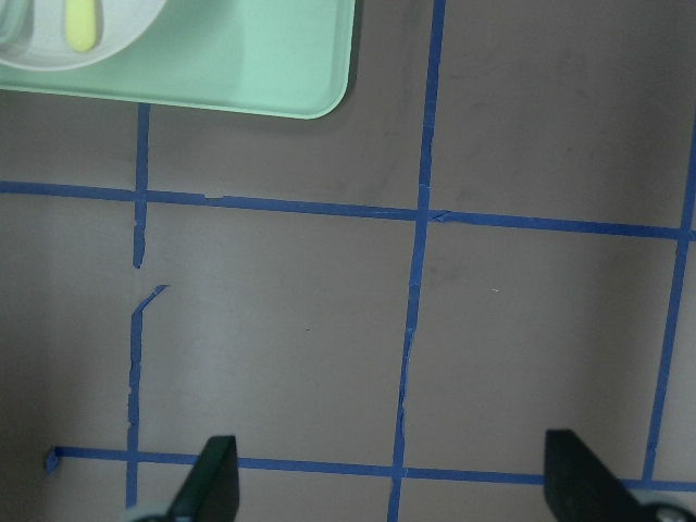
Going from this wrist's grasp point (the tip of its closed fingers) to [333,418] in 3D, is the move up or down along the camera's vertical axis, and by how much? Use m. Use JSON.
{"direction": "down", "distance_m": 0.085}

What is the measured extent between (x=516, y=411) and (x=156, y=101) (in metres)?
0.418

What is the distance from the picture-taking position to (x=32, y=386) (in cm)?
45.3

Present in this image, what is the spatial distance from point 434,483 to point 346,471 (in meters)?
0.084

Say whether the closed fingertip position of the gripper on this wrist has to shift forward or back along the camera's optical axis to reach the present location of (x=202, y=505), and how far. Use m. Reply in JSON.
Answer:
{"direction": "back", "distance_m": 0.048}

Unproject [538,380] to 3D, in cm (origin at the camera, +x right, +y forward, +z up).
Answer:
(17.4, 46.5, -10.8)

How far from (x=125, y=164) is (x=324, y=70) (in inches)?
7.41

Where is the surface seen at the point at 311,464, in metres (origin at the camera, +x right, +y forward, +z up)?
(-0.035, 0.469, -0.188)

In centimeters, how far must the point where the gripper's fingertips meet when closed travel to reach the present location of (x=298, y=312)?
29.7

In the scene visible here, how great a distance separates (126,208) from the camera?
1.433 ft

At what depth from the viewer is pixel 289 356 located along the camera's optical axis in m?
0.456

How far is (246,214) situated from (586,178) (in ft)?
0.986

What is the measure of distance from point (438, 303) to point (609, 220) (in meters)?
0.169

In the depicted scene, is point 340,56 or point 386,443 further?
point 386,443

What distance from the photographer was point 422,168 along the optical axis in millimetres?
439

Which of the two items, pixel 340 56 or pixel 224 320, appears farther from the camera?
pixel 224 320

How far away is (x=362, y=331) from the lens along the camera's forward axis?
1.492 ft

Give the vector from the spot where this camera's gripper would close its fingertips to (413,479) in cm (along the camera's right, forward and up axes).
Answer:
(4.8, 31.2, -14.5)

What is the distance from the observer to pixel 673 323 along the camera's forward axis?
46.2 cm

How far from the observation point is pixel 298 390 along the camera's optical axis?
46.0 centimetres

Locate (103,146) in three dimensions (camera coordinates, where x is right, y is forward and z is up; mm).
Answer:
(-210, 430, 100)

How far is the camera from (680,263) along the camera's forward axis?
45.5 centimetres

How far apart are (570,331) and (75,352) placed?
17.59 inches

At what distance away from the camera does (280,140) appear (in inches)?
17.07

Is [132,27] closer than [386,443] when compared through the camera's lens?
Yes
